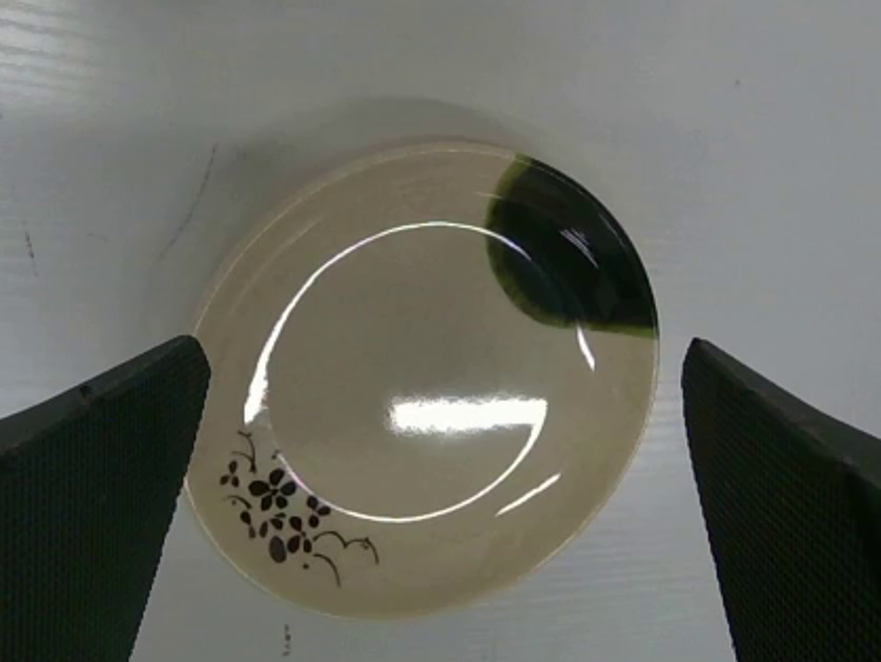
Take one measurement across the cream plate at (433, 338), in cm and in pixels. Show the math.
Actual size ≈ 15.3 cm
Edge pixels: (411, 615), (438, 144)
Size in pixels = √((438 − 411)² + (615 − 144)²) = 472 px
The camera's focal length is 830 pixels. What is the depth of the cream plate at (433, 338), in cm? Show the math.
Depth = focal length × actual size ÷ size in pixels = 830 × 15.3 ÷ 472 = 26.9 cm
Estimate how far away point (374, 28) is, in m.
0.224
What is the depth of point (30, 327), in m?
0.212
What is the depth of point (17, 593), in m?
0.088
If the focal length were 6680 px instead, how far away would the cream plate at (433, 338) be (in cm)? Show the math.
Depth = focal length × actual size ÷ size in pixels = 6680 × 15.3 ÷ 472 = 216.5 cm
